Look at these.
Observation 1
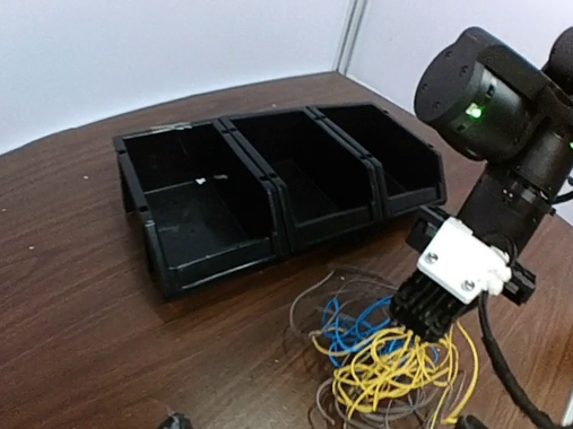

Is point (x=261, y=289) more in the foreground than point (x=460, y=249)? Nope.
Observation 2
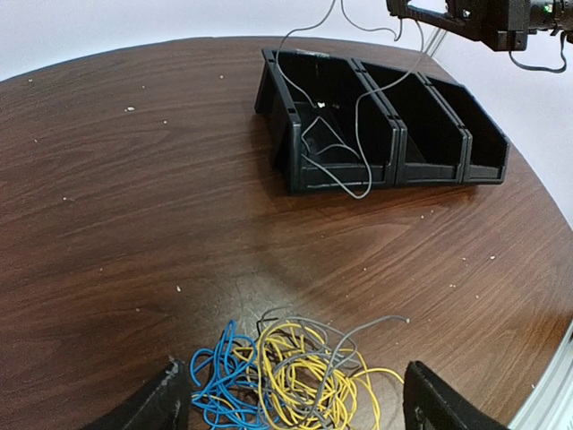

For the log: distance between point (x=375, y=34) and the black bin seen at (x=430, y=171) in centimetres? 48.3 centimeters.
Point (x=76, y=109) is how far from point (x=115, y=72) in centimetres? 9.2 centimeters.
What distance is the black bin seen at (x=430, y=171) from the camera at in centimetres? 33.0 centimeters.
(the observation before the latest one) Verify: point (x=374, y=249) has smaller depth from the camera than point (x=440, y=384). Nope.
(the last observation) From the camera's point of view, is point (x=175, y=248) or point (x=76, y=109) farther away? Point (x=76, y=109).
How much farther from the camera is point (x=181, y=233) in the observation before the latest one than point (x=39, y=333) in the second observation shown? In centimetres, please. 21.1 centimeters.
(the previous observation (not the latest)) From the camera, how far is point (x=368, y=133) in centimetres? 53.9 centimeters.
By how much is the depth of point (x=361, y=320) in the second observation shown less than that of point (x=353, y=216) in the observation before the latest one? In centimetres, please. 12.8 centimeters.
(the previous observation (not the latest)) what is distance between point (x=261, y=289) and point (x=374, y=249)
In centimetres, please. 14.1 centimeters.
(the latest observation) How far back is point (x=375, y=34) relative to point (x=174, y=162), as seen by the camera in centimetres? 31.7 centimeters.
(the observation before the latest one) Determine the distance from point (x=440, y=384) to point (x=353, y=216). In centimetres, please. 18.7 centimeters.
